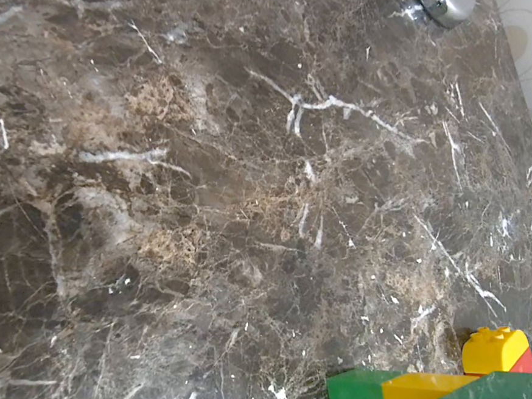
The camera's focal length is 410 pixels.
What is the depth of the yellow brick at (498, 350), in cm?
35.1
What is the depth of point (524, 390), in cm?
18.0
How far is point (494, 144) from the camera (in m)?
0.497
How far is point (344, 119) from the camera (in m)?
0.322
